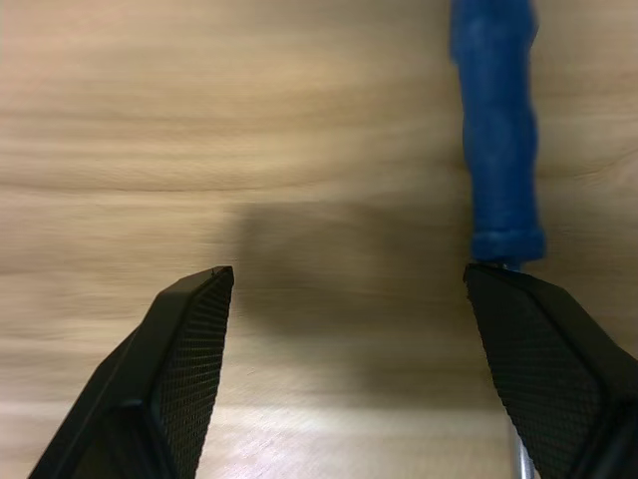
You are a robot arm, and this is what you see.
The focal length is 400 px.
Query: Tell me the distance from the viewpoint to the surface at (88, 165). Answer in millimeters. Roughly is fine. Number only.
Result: 119
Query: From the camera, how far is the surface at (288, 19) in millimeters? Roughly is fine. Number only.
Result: 114
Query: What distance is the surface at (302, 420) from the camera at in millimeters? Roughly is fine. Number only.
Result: 103
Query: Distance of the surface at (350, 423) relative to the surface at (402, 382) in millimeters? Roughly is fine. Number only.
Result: 17
